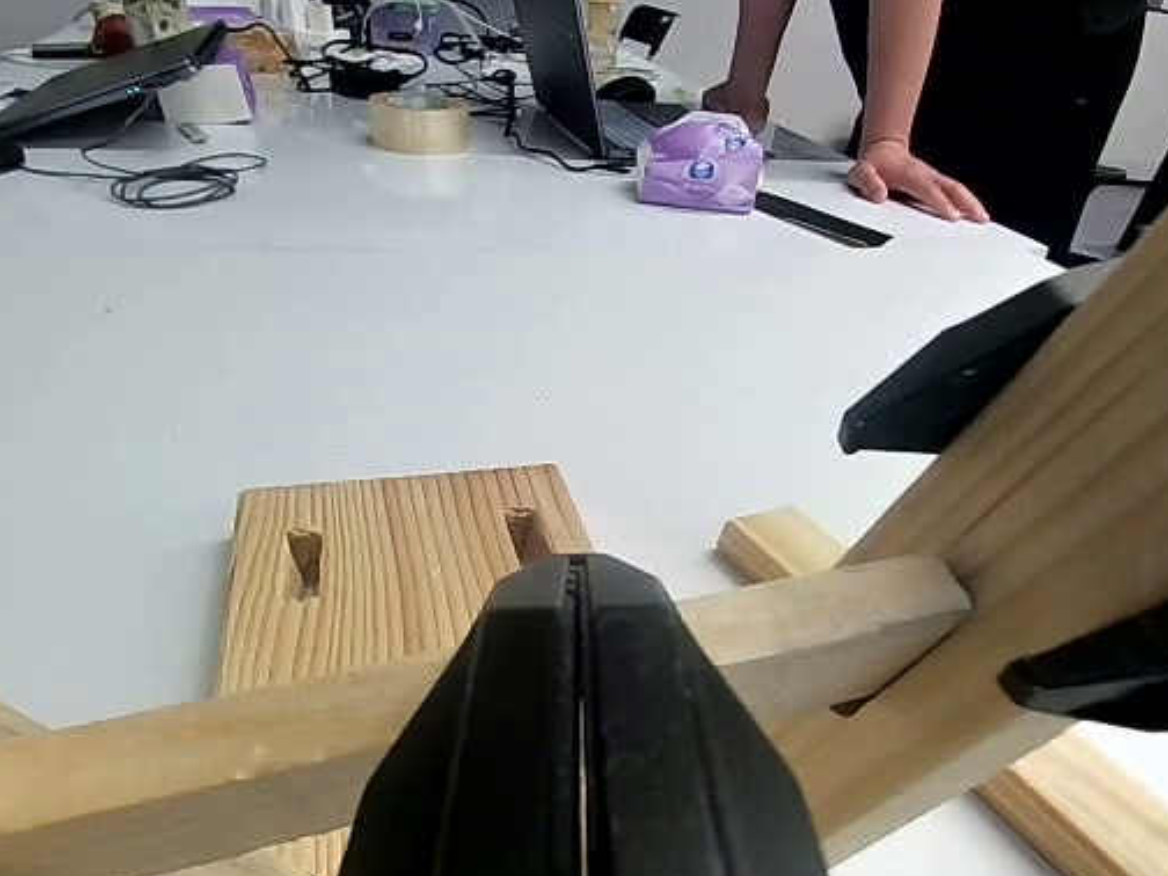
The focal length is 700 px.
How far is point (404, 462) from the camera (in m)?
0.324
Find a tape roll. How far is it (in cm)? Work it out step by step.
Location: (406, 121)
Endpoints: (371, 123), (469, 123)
Apparent size = 469 - 371 = 98 px
Real size ~ 9.5 cm
Distance from the camera = focal length * real size / apparent size = 700 * 9.5 / 98 = 67.9 cm
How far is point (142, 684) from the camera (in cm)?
22.4
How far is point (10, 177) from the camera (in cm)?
55.4
